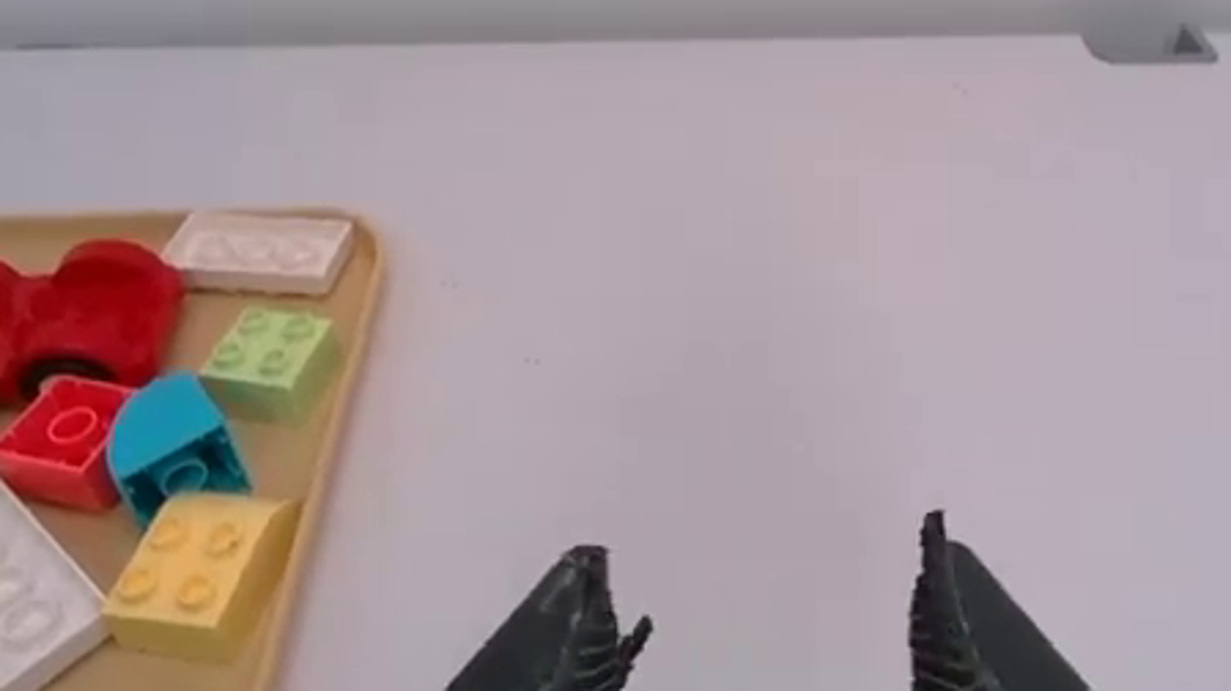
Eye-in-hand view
will need to grip the yellow block at (198, 574), how wide is it
Answer in mm. Just the number. 38
